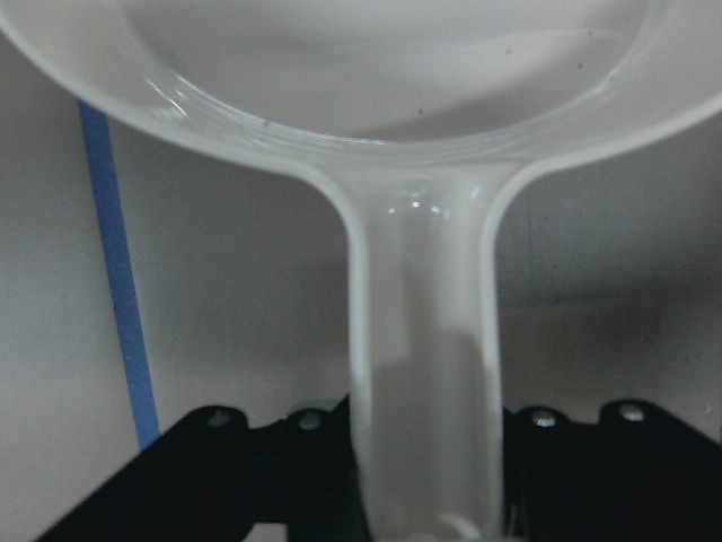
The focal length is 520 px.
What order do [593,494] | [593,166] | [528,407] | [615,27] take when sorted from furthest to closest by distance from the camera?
1. [593,166]
2. [615,27]
3. [528,407]
4. [593,494]

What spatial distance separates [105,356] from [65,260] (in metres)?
0.041

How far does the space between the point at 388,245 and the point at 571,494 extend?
65mm

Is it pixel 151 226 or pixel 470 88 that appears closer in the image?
pixel 470 88

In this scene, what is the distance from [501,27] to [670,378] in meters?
0.144

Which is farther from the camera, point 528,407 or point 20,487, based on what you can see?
point 20,487

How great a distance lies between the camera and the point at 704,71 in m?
0.151

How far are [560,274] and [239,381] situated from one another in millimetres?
129

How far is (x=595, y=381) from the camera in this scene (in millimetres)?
200

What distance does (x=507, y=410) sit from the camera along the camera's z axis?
116 millimetres

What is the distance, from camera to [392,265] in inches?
4.94

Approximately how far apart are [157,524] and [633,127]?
0.156 m

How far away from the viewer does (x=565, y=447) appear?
0.102m

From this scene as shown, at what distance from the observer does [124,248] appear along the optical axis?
0.667ft

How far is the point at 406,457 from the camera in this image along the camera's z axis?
0.116 meters

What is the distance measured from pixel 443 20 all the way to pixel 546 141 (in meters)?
0.054

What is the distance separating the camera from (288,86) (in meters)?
0.176

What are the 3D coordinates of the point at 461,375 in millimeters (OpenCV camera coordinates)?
(22, 24, 119)

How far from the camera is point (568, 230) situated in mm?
196

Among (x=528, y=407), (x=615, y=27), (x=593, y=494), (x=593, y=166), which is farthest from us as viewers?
(x=593, y=166)

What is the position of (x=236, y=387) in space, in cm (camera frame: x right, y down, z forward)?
(-5.0, 4.6, 20.3)

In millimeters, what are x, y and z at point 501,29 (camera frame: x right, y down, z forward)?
(45, -79, 172)

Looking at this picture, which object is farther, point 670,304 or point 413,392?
point 670,304
